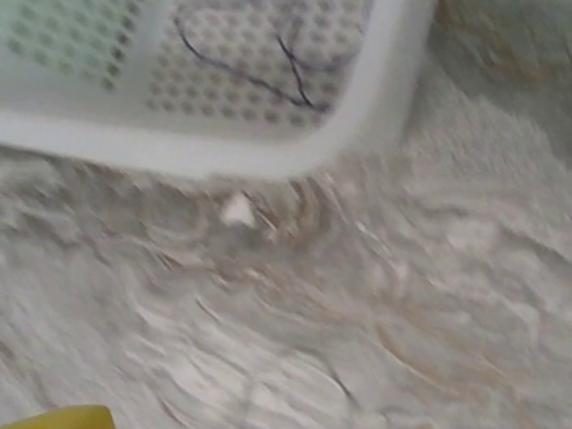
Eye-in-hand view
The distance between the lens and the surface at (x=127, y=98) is 41 centimetres.
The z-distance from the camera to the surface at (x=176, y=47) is 40 centimetres.
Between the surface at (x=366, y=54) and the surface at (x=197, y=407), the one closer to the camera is the surface at (x=366, y=54).
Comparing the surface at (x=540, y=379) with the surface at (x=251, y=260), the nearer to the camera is the surface at (x=540, y=379).
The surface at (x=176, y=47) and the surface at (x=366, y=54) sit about 22 centimetres from each other.
